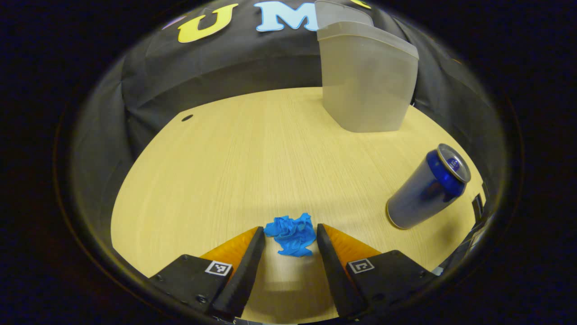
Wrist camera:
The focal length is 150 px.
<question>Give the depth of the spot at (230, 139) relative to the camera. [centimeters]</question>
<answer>32.6 cm</answer>
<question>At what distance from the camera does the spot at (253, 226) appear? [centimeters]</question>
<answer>17.0 cm</answer>
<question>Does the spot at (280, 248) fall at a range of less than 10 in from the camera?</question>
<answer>yes</answer>
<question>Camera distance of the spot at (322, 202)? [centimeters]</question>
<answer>19.0 cm</answer>
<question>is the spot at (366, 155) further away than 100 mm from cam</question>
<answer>yes</answer>
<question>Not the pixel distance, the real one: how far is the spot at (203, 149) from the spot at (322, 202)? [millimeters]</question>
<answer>297 mm</answer>
